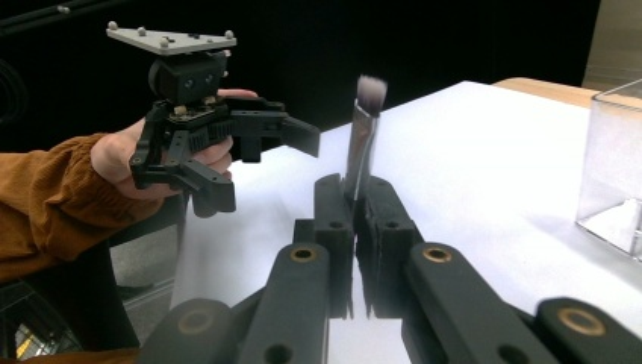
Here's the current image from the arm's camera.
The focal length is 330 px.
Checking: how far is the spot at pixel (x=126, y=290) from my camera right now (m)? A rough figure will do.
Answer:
1.37 meters
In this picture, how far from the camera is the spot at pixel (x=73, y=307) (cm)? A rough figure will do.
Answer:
40 centimeters
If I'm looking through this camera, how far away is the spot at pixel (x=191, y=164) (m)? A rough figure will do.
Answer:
0.21 meters
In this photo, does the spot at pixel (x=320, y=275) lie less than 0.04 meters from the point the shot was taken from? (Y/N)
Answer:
N
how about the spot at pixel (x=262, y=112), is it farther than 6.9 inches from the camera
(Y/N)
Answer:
Y
